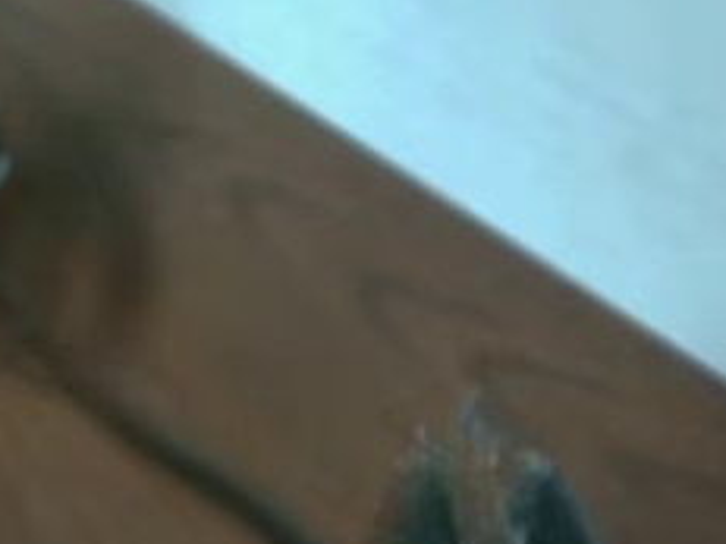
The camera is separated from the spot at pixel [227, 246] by 68 cm.
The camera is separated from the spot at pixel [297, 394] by 60 cm.
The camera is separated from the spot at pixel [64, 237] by 66 cm.
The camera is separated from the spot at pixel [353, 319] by 65 cm.
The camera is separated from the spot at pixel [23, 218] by 67 cm.
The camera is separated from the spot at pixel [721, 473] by 61 cm.
